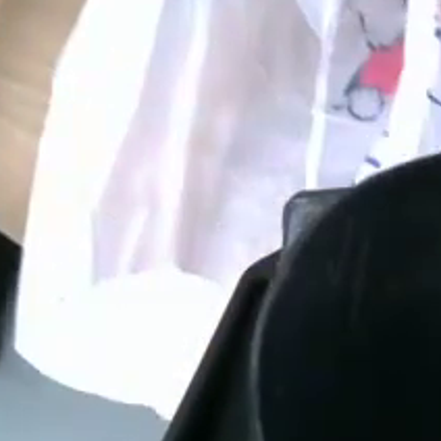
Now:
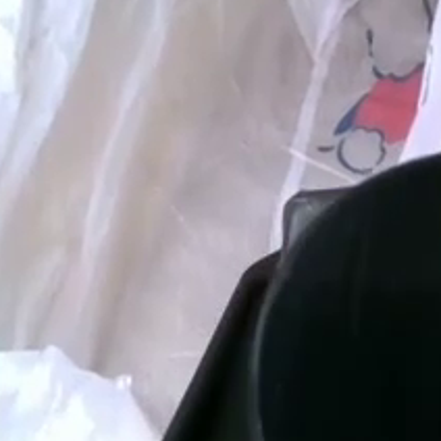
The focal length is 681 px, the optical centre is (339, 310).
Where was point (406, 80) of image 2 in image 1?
[392, 47]
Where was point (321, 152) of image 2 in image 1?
[335, 110]
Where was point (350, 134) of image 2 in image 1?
[355, 92]
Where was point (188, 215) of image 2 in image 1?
[239, 172]
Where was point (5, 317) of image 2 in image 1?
[108, 267]
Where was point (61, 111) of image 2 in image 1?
[135, 104]
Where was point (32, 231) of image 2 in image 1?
[121, 200]
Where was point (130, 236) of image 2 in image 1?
[198, 192]
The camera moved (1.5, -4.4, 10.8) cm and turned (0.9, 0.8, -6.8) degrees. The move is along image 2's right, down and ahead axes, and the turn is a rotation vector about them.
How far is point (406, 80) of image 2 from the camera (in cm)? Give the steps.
Same point in image 1: (392, 47)
Lens distortion: small
Corrected for the turn = (392, 47) rotated by (-0.9, -0.8, 6.8) degrees = (412, 67)
Disparity in y = 67 − 80 = -13 px
Pixels from centre = 67 − 310 = -243 px
Depth = (focal length × move down − pixels from centre × move ahead) ÷ disparity = (681 × (-4.4) − (-243) × 10.8) ÷ (-13) = (-2996.4 − (-2624.4)) ÷ (-13) = -372 ÷ (-13) = 28.6 cm
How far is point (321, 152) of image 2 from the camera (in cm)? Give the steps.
Same point in image 1: (335, 110)
Lens distortion: small
Corrected for the turn = (335, 110) rotated by (-0.9, -0.8, 6.8) degrees = (349, 122)
Disparity in y = 122 − 152 = -30 px
Pixels from centre = 122 − 310 = -188 px
Depth = (focal length × move down − pixels from centre × move ahead) ÷ disparity = (681 × (-4.4) − (-188) × 10.8) ÷ (-30) = (-2996.4 − (-2030.4)) ÷ (-30) = -966 ÷ (-30) = 32.2 cm
